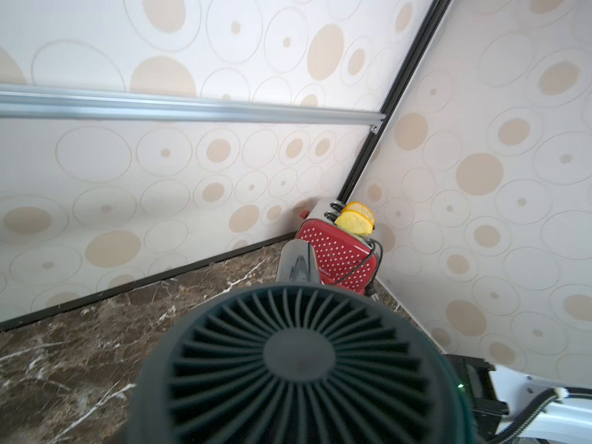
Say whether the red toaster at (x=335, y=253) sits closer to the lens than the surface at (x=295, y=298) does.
no

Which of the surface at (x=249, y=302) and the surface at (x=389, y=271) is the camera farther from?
surface at (x=389, y=271)

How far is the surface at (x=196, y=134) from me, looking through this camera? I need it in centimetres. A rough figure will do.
50

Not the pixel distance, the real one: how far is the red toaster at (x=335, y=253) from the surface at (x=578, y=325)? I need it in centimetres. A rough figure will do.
57

